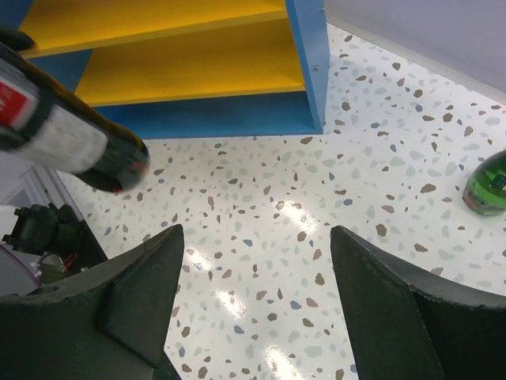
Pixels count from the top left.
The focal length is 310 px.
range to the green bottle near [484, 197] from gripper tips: 0.408m
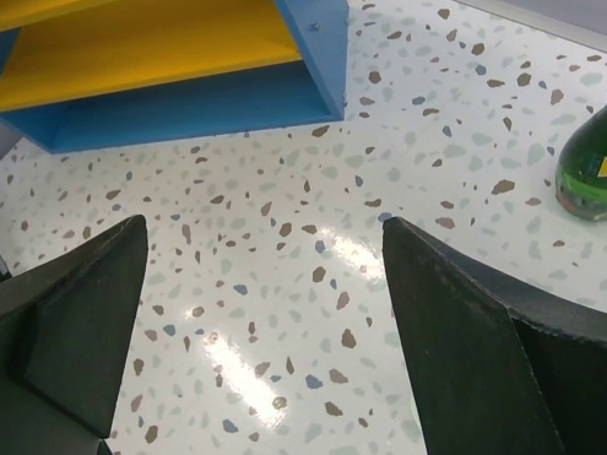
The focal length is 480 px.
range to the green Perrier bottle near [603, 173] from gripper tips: 0.358m
